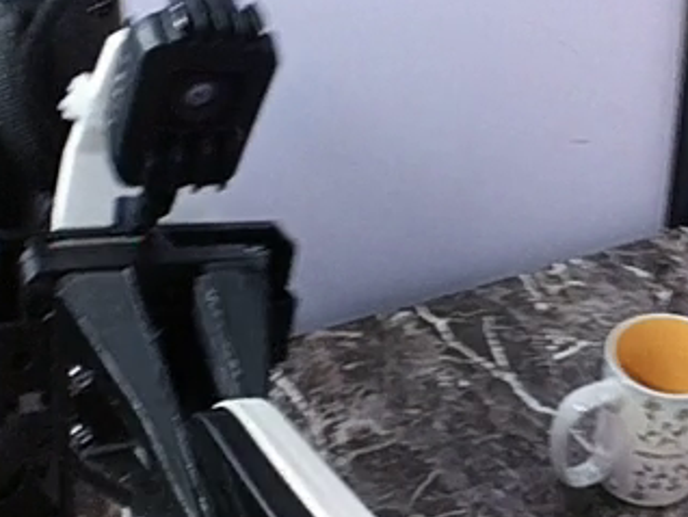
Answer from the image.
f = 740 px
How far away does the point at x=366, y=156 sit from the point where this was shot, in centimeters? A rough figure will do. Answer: The depth is 71 cm.
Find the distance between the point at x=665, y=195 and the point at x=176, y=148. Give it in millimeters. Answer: Close to 801 mm.
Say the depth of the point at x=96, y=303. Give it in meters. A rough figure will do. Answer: Somewhere near 0.19 m.
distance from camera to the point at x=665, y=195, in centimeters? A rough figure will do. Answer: 86 cm, roughly.
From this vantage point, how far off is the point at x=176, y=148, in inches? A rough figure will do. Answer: That's 8 in.
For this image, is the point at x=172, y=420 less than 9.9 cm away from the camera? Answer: no
